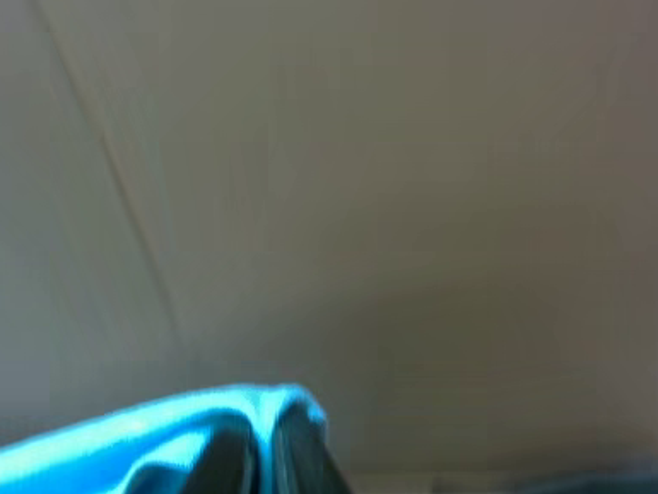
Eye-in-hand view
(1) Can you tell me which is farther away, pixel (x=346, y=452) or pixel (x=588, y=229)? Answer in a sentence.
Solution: When pixel (x=346, y=452) and pixel (x=588, y=229) are compared by camera distance, the farther is pixel (x=346, y=452).
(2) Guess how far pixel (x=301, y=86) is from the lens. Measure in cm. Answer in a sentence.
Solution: The distance between the lens and pixel (x=301, y=86) is 29.0 centimetres.
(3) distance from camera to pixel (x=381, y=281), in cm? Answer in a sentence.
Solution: Measured from the camera, pixel (x=381, y=281) is 39.3 centimetres away.
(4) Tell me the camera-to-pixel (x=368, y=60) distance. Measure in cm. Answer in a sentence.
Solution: Pixel (x=368, y=60) appears at a camera distance of 28.3 centimetres.
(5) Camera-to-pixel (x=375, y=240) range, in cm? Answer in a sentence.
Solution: Pixel (x=375, y=240) sits 36.6 centimetres from the camera.
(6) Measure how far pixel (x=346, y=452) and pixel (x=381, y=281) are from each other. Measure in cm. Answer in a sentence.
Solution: distance from pixel (x=346, y=452) to pixel (x=381, y=281) is roughly 24.1 centimetres
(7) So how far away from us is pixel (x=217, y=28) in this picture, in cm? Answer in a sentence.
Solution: Looking through the camera, pixel (x=217, y=28) is about 26.6 centimetres away.
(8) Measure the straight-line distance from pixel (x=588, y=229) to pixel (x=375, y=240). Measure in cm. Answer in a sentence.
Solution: From pixel (x=588, y=229) to pixel (x=375, y=240) it is 13.3 centimetres.
